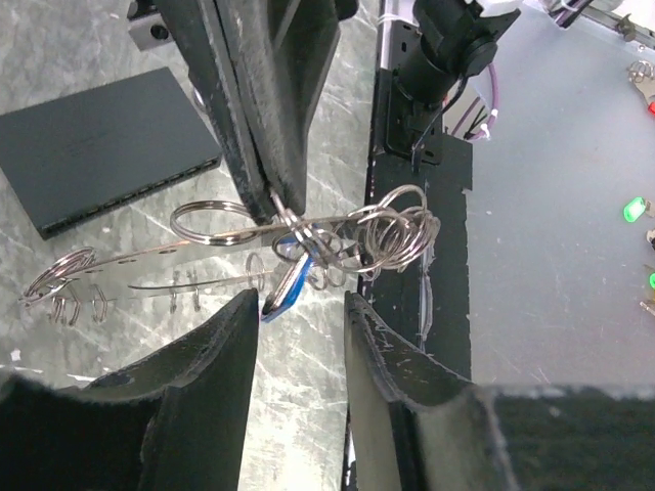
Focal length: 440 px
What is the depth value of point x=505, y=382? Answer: 43.1cm.
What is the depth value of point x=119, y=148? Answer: 36.2cm.
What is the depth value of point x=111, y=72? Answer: 40.8cm.
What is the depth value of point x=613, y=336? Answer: 50.2cm.
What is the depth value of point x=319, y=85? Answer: 12.7cm.
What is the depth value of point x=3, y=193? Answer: 34.0cm.
